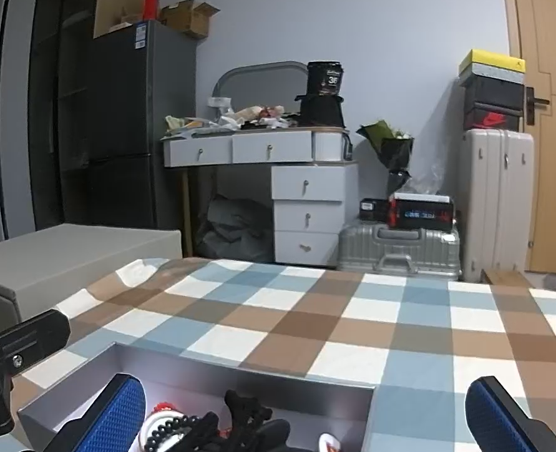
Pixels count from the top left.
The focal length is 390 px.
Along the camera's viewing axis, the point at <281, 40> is 82 inches out.
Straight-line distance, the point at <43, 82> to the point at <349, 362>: 114 inches.
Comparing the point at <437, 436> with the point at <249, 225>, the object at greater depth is the point at <249, 225>.
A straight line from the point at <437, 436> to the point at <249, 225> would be 73 inches long.
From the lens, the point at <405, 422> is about 9 inches away.
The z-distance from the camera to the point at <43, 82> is 90 inches.
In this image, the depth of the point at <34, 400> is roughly 7 inches.
